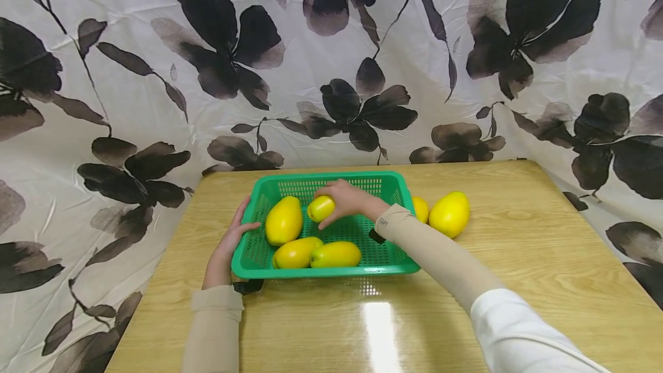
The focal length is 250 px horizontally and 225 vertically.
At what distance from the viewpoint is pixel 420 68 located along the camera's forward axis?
1.630ft

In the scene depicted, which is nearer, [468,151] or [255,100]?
[255,100]

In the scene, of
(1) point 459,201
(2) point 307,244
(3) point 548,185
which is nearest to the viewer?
(2) point 307,244

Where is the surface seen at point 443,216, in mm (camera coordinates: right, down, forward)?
(227, 76, 554)

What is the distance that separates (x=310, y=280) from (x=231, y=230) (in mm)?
195

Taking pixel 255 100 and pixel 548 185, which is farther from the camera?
pixel 548 185

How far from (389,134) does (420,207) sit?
23.9 cm

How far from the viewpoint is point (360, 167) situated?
2.520 feet

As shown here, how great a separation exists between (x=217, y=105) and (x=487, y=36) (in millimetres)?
613

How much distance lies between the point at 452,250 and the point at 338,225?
0.998 feet

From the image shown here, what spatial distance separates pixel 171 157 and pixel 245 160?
18.8 cm

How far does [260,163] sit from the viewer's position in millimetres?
759

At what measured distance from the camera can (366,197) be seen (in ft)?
1.527

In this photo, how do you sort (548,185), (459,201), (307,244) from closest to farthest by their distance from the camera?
(307,244)
(459,201)
(548,185)

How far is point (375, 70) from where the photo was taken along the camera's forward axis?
539mm

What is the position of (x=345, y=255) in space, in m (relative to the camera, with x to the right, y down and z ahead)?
(0.010, 0.151, 0.487)

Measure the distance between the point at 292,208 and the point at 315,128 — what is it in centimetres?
24.2

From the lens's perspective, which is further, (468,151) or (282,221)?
(468,151)

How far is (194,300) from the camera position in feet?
1.319

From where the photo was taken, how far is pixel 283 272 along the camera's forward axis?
45.6 cm

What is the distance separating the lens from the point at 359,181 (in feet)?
2.119

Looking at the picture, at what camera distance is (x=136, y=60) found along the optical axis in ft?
1.526

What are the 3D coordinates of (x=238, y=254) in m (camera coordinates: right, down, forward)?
(-0.185, 0.141, 0.459)
